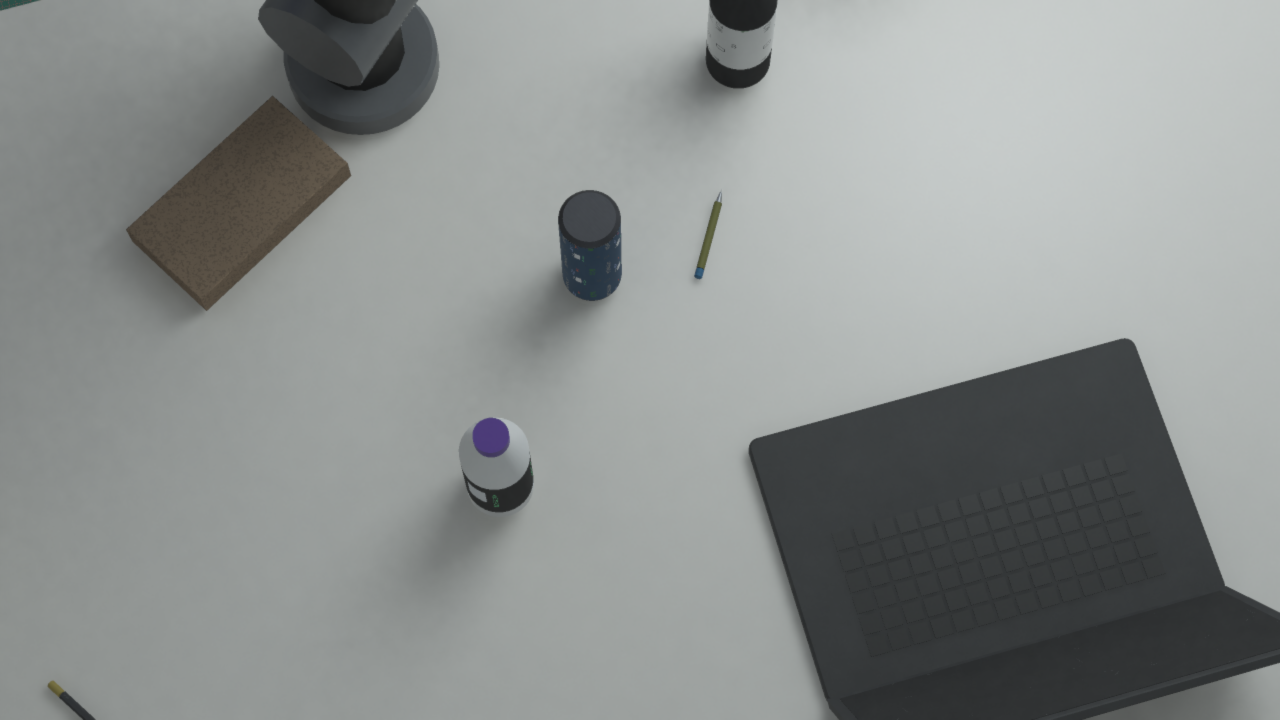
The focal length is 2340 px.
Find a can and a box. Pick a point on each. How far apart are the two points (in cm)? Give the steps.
Can: at (590, 244), depth ≈ 196.3 cm
Box: at (239, 202), depth ≈ 208.5 cm
Gap in the image plane ≈ 31.8 cm
Depth gap = 208.5 − 196.3 = 12.2 cm
Total distance = √(gap in the image plane² + depth gap²) = √(31.8² + 12.2²) = 34.1 cm
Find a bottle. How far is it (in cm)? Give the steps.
Position in the image: (496, 466)
Opposite edges: (463, 473), (530, 460)
Size in pixels = √((530 − 463)² + (473 − 460)²) = 68 px
Real size ≈ 5.6 cm
Depth = focal length × real size ÷ size in pixels = 2340 × 5.6 ÷ 68 = 192.7 cm
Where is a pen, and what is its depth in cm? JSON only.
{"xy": [708, 237], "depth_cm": 210.0}
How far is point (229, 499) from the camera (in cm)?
202.7
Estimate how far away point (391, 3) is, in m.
1.967
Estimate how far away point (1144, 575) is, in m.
1.994
